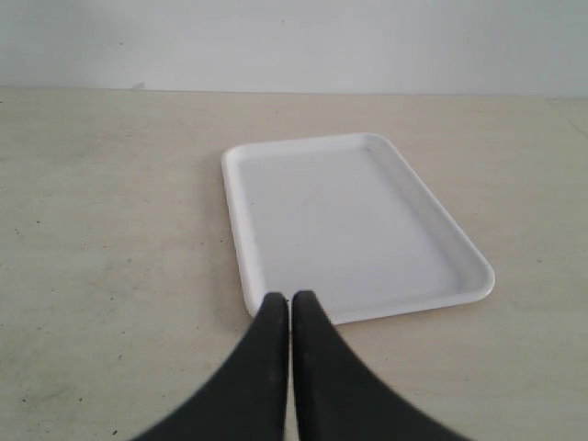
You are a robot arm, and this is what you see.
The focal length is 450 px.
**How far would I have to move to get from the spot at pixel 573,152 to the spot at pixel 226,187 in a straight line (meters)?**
0.416

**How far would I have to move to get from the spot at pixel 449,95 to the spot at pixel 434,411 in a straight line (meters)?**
0.517

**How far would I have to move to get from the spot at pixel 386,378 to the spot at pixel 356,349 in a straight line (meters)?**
0.027

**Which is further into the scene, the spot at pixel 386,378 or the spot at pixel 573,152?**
spot at pixel 573,152

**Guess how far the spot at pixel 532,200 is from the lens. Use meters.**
0.465

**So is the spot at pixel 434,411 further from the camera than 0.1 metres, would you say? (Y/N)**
Y

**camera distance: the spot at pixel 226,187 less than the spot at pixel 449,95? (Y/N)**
Y

